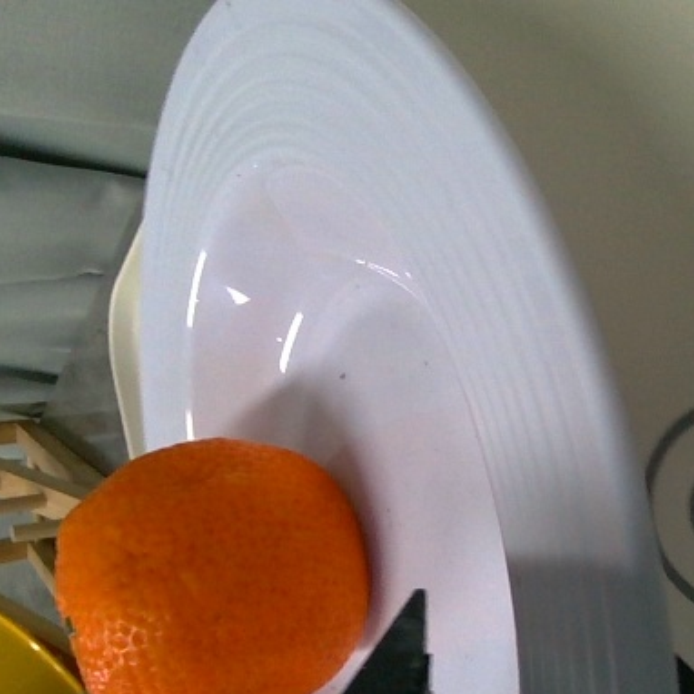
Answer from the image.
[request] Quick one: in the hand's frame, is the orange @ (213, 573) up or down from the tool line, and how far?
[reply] Down by 27 mm.
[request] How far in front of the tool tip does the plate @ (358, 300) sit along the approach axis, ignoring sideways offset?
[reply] 87 mm.
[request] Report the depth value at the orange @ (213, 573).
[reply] 148 mm.
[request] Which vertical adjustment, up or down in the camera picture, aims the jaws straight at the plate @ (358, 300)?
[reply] Up.
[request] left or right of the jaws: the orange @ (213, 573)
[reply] Left.
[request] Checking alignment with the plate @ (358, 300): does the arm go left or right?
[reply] Left.
